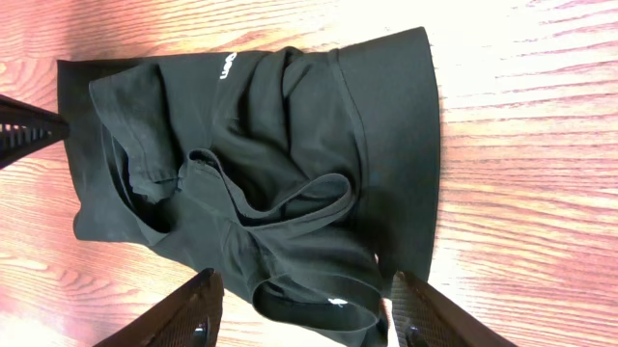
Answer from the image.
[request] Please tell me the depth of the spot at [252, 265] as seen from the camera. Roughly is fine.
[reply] 28 centimetres
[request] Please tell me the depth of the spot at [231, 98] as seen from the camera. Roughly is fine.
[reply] 23 centimetres
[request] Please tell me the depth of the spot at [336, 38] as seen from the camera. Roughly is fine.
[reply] 24 centimetres
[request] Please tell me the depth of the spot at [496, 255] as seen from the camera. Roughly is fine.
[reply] 23 centimetres
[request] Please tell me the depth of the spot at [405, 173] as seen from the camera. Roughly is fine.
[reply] 23 centimetres
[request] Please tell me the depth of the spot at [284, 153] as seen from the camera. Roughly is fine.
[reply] 24 centimetres
